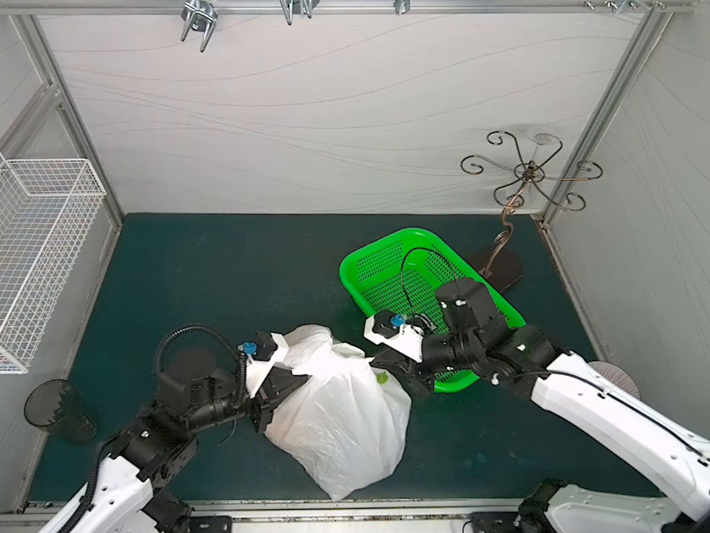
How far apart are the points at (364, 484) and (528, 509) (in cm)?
25.2
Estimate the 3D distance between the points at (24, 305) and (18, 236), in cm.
21.8
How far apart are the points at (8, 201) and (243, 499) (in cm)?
66.4
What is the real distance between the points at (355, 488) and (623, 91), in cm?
96.8
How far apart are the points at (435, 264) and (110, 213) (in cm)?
85.9
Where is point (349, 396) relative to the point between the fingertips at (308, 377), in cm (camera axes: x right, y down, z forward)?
6.4, 2.3, -2.2
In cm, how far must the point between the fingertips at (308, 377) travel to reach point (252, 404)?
10.5
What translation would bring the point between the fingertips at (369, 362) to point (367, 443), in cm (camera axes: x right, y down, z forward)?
-0.5, 12.5, -1.8
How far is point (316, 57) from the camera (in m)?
0.93
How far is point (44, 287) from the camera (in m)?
0.65
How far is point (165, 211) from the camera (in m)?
1.25
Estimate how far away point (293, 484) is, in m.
0.81
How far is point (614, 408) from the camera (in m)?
0.49
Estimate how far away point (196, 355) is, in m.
0.59
